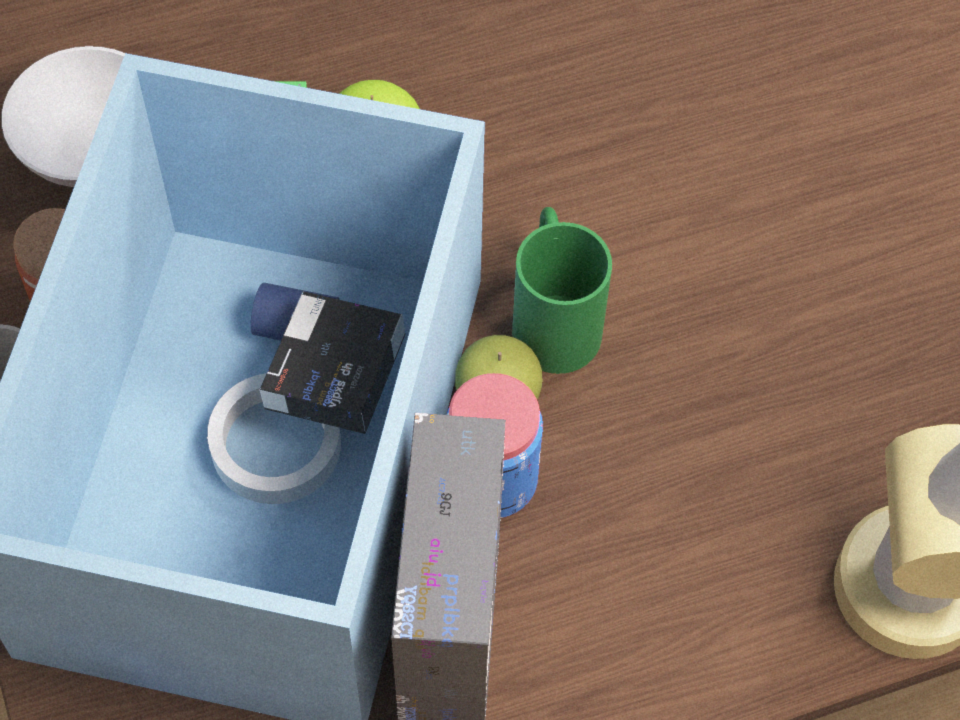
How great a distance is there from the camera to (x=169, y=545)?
1437mm

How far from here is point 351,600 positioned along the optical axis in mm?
1188

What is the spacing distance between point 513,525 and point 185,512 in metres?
0.24

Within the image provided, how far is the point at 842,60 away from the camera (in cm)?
165.4

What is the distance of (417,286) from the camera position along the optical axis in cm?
154.2

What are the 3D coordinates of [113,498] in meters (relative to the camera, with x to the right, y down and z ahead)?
(-0.273, 0.103, 1.454)

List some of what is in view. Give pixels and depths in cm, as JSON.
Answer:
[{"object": "box", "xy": [333, 362], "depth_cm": 142.3}]

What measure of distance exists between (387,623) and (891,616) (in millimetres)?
358

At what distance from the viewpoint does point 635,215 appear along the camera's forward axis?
5.181 feet

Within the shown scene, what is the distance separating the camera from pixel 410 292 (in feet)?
5.05

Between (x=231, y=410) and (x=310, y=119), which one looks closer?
(x=310, y=119)

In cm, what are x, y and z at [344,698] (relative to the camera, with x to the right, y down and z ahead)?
(-9.1, 22.7, 130.8)

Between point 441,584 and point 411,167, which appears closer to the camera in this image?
point 441,584

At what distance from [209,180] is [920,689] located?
1186mm

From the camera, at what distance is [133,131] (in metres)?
1.39

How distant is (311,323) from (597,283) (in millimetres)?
221

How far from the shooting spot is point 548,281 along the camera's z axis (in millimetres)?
1517

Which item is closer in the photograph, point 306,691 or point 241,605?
point 241,605
